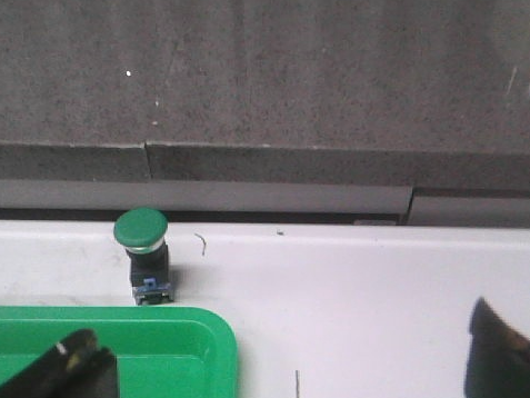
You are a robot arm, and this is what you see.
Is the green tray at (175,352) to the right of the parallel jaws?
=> Nope
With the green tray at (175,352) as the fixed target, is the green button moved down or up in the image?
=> Down
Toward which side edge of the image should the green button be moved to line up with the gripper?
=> Right
